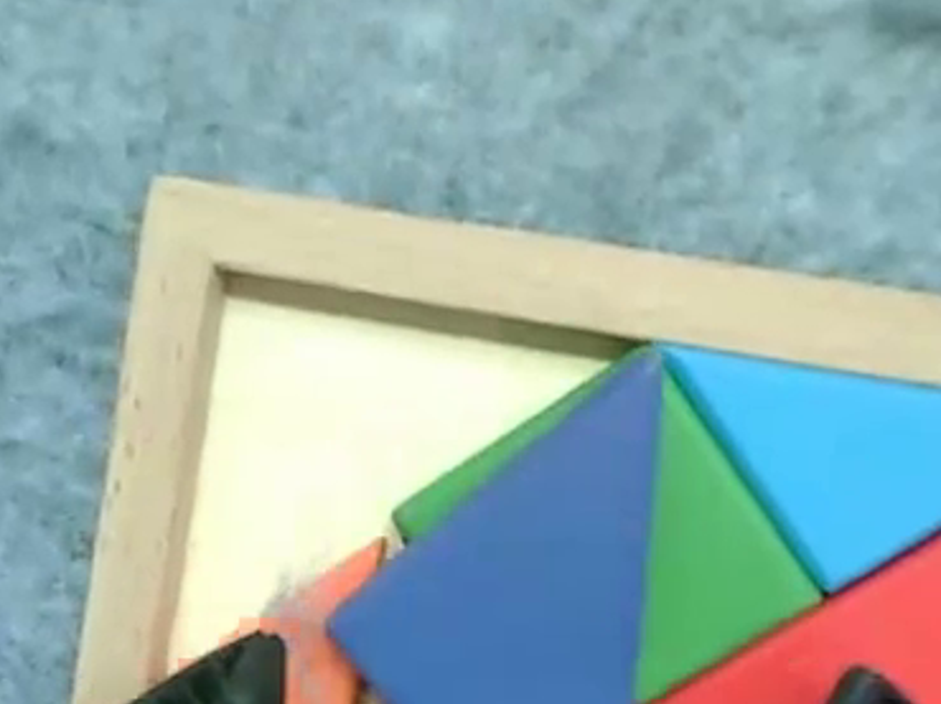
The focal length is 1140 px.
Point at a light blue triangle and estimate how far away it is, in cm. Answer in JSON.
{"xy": [863, 468], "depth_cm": 12.4}
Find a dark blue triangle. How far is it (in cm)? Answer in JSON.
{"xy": [532, 611], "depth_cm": 12.4}
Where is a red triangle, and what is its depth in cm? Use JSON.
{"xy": [914, 659], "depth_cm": 12.6}
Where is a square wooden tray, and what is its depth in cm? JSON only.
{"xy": [194, 265], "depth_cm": 13.4}
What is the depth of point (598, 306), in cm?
12.8
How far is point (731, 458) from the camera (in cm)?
12.6
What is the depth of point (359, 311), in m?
0.137
